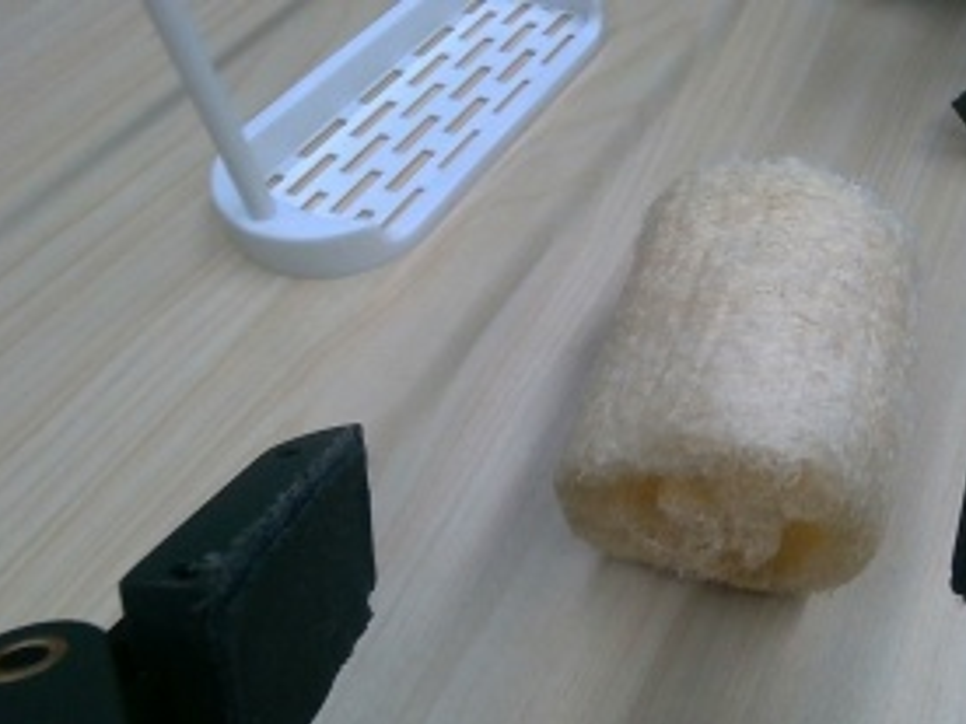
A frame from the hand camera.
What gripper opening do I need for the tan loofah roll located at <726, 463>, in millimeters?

The tan loofah roll located at <726, 463>: about 54 mm.

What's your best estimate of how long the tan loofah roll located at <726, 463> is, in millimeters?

I'd guess 85 mm.

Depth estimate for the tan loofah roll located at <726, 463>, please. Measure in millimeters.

Depth: 119 mm.

